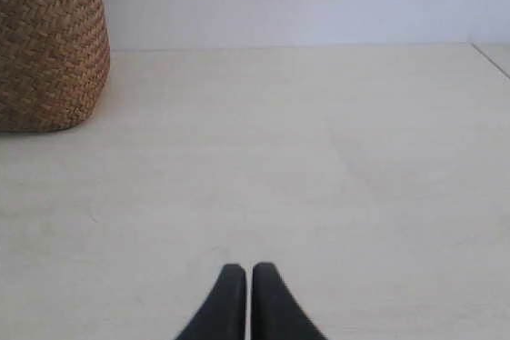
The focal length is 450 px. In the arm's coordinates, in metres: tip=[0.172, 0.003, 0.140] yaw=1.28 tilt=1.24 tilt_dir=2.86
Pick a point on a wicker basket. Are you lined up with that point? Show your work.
Wicker basket: at (34, 54)
Spot straight below the gripper: below the picture
Gap right in the picture ~ -0.194 m
Gap up in the picture ~ 0.308 m
Picture right, in the arm's axes = (cos(yaw), sin(yaw)) = (cos(1.28), sin(1.28)) = (0.287, 0.958)
Picture up, in the arm's axes = (-sin(yaw), cos(yaw)) = (-0.958, 0.287)
Move = gap right * picture right + gap up * picture up = -0.194 * (0.287, 0.958) + 0.308 * (-0.958, 0.287) = (-0.351, -0.097) m
Target = tip + move = (0.172, 0.003) + (-0.351, -0.097) = (-0.179, -0.094) m
Distance to move = sqrt((-0.351)**2 + (-0.097)**2) = 0.364 m
Lined up (within 0.02 m)? 0.364 >= 0.02, so no
